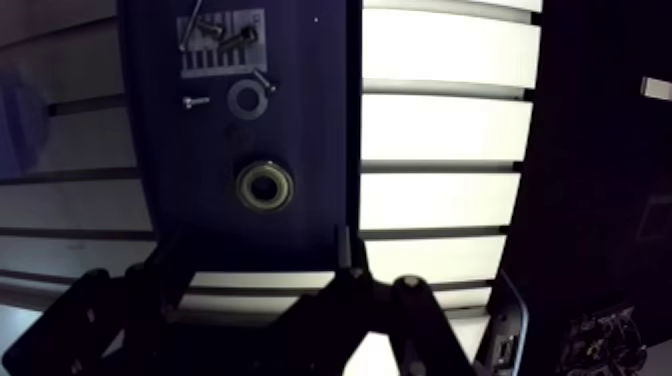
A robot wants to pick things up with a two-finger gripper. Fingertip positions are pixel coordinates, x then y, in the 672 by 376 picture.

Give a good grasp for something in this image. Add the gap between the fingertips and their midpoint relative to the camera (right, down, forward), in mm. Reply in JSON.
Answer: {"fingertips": [[261, 141], [268, 220]], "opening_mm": 51, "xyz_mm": [-40, -10, 226]}

